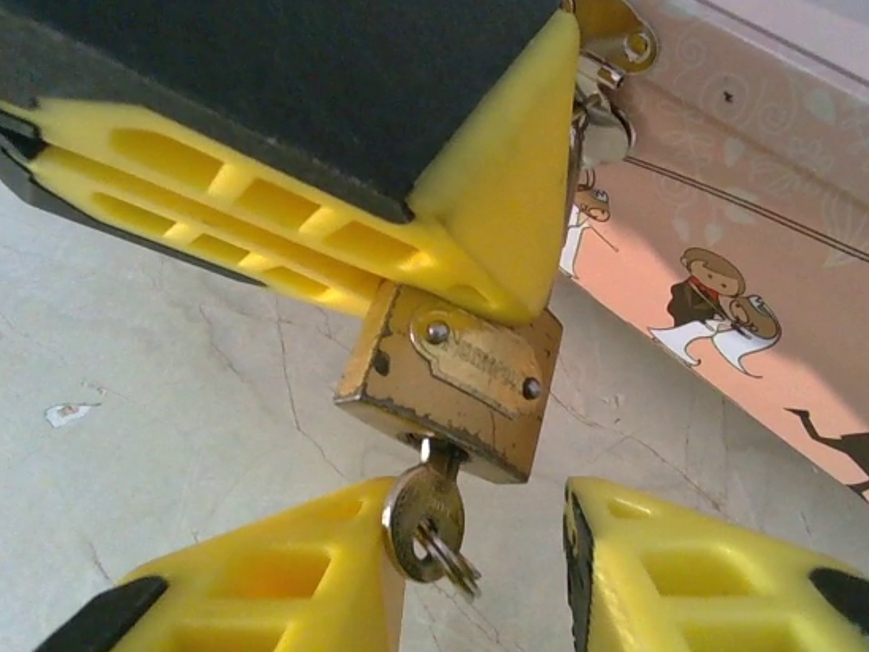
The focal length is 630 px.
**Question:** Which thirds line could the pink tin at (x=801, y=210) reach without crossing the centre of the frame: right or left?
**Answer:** right

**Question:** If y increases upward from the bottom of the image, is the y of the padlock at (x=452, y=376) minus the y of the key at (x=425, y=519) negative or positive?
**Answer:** positive

